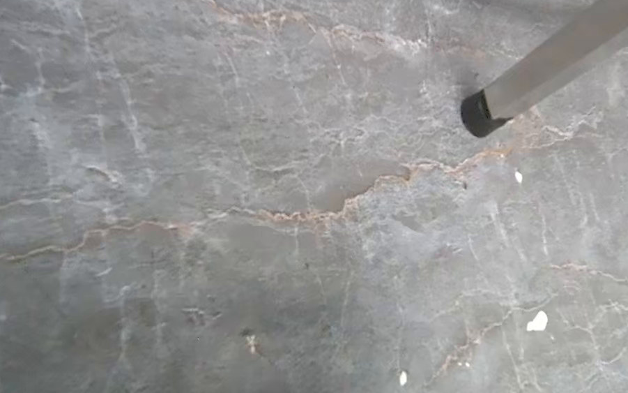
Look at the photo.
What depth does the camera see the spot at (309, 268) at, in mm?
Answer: 139 millimeters
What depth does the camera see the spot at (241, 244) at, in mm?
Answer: 132 millimeters
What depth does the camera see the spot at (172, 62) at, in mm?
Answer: 138 millimeters
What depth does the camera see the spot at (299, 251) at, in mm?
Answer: 139 millimeters
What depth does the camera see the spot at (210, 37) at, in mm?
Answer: 145 millimeters
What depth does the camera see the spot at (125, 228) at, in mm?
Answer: 122 millimeters
